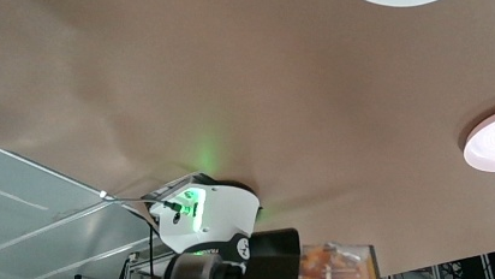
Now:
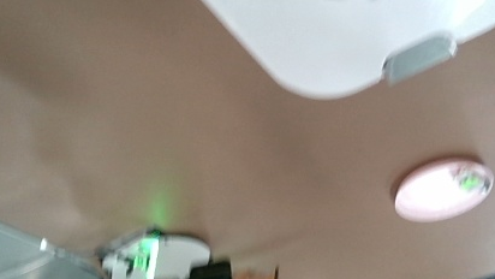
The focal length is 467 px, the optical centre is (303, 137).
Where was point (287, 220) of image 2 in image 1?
[342, 169]
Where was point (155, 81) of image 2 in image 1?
[197, 5]
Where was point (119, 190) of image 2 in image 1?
[164, 133]
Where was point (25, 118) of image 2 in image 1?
[61, 50]
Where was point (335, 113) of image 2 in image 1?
[402, 45]
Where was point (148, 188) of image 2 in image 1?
[193, 131]
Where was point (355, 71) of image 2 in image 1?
out of view
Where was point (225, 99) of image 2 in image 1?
[276, 27]
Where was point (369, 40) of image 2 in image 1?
out of view
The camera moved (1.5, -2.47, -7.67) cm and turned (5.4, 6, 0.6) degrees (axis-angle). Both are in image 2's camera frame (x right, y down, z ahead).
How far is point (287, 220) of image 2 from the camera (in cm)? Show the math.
Match in image 1: (342, 169)
Lens distortion: small
With the camera's turn undone = (342, 169) rotated by (-5.4, -6, -0.6) degrees = (294, 213)
Shift in x = 294 − 287 = 7 px, too small to triangulate
Depth by eye ≈ 90.9 cm
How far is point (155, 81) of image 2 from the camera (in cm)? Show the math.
Match in image 1: (197, 5)
Lens distortion: small
With the camera's turn undone = (197, 5) rotated by (-5.4, -6, -0.6) degrees = (146, 50)
Shift in y = 50 − 81 = -31 px
Pixels from centre = 50 − 137 = -87 px
Depth = (focal length × move down − pixels from centre × move ahead) / shift = (467 × (-2.47) − (-87) × (-7.67)) / (-31) = (-1153.49 − 667.29) / (-31) = -1820.78 / (-31) = 58.7 cm
